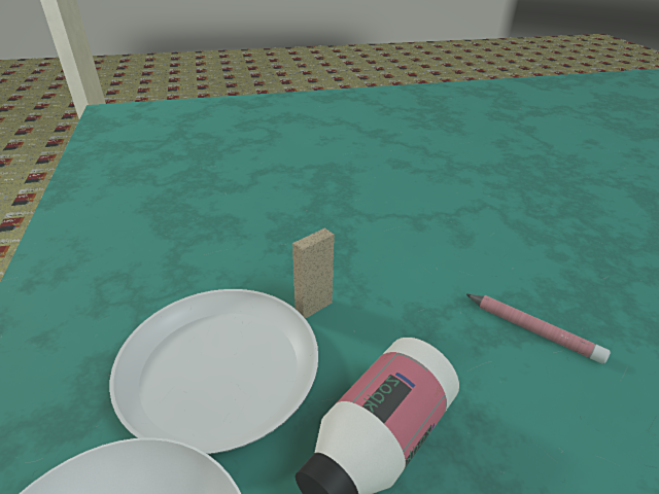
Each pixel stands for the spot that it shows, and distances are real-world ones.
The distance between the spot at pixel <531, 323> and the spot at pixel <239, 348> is 21.3 cm.
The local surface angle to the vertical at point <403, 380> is 85°.
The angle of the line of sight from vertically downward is 53°.
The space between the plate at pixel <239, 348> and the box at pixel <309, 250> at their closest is 0.6 cm.
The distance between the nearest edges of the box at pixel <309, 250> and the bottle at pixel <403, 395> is 7.5 cm.
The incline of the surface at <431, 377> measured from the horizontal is 31°.
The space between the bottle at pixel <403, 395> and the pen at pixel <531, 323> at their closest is 9.7 cm.
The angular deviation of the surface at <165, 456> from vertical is 24°.
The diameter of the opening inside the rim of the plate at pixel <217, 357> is 12.7 cm.
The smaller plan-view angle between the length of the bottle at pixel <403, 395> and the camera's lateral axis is 50°.
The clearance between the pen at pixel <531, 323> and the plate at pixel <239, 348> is 13.1 cm.
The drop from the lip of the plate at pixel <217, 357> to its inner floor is 1.2 cm.
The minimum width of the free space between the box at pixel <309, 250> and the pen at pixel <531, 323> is 10.7 cm.
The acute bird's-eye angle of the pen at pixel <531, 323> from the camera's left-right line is 37°.
